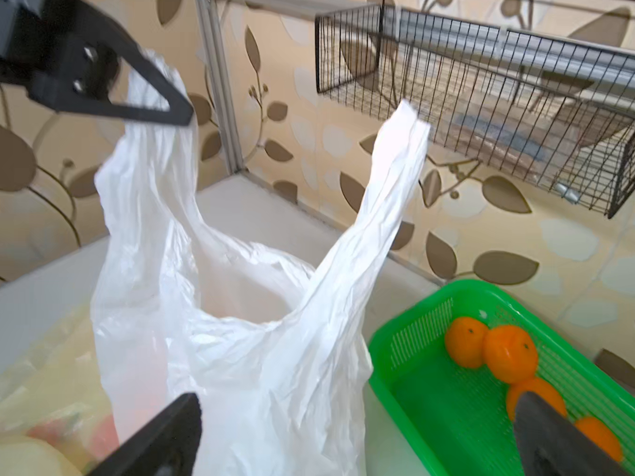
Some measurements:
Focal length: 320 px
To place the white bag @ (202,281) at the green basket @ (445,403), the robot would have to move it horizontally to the right in the image.
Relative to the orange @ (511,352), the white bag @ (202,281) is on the left in the image.
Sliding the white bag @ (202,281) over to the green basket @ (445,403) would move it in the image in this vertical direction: down.
